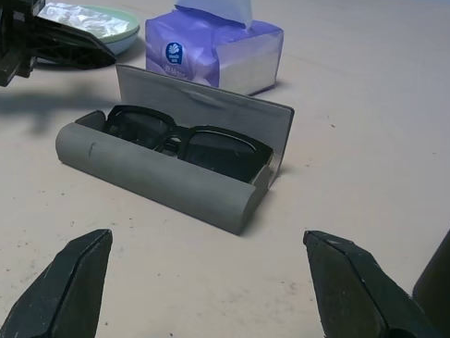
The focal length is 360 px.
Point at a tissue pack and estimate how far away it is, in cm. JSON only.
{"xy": [201, 47], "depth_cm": 35.3}
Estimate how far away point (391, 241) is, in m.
0.23
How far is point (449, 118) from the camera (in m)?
0.38
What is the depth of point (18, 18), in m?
0.28
